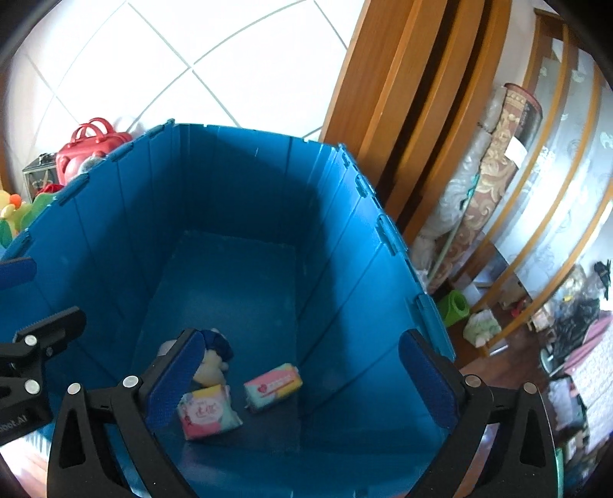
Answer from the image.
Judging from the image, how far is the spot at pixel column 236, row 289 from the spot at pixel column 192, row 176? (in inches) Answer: The distance is about 11.2 inches.
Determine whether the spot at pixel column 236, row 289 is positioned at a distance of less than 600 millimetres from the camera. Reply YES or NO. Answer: YES
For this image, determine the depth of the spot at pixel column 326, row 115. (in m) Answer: Estimated at 0.609 metres.
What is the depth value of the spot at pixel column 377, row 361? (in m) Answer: The spot at pixel column 377, row 361 sits about 0.197 metres away.
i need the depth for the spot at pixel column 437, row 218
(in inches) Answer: Depth: 31.7 inches.
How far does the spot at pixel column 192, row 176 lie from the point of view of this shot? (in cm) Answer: 48.9 centimetres, roughly.
